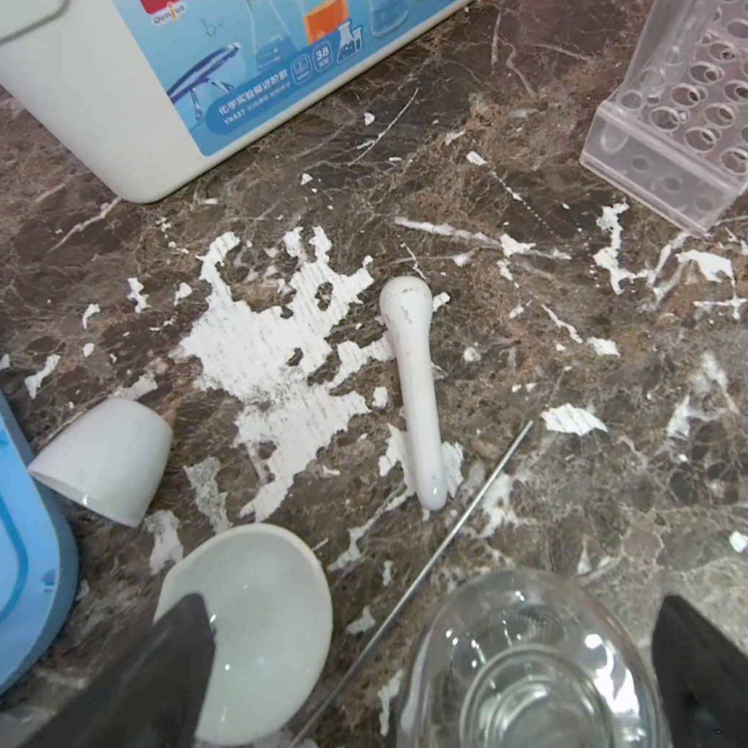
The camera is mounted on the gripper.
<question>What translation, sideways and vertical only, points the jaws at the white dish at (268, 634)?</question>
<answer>2.2 inches left / 3.2 inches down.</answer>
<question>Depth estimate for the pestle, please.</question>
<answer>Around 8.4 inches.</answer>
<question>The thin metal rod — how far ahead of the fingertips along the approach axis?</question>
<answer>Around 3.1 inches.</answer>
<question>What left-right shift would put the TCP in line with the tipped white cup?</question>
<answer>4.7 inches left.</answer>
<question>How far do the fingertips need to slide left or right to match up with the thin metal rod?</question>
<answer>0.1 inches right.</answer>
